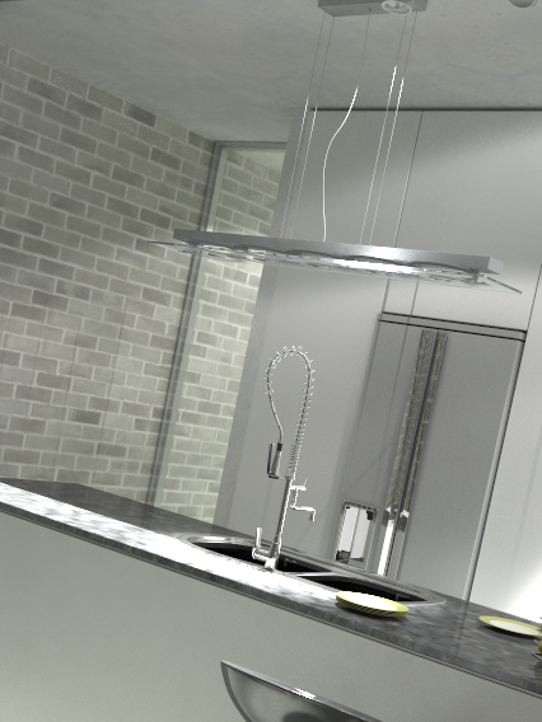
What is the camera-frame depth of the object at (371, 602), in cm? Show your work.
Edges: (335, 596), (407, 612)
Physical size parallel to the image plane: about 21.9 cm
Apparent size = sqrt((407 - 335)^2 + (612 - 596)^2) = 74 px
Focal length: about 1130 px
Depth = focal length * physical size / apparent size = 1130 * 21.9 / 74 = 334.4 cm
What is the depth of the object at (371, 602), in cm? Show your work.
Edges: (335, 596), (408, 612)
Physical size parallel to the image plane: about 21.9 cm
Apparent size = sqrt((408 - 335)^2 + (612 - 596)^2) = 75 px
Depth = focal length * physical size / apparent size = 1130 * 21.9 / 75 = 330.0 cm
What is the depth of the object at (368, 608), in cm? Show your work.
Edges: (335, 598), (407, 612)
Physical size parallel to the image plane: about 21.6 cm
Apparent size = sqrt((407 - 335)^2 + (612 - 598)^2) = 73 px
Depth = focal length * physical size / apparent size = 1130 * 21.6 / 73 = 334.4 cm
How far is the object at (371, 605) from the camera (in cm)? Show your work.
Edges: (335, 598), (408, 612)
Physical size parallel to the image plane: about 21.7 cm
Apparent size = sqrt((408 - 335)^2 + (612 - 598)^2) = 74 px
Depth = focal length * physical size / apparent size = 1130 * 21.7 / 74 = 331.4 cm
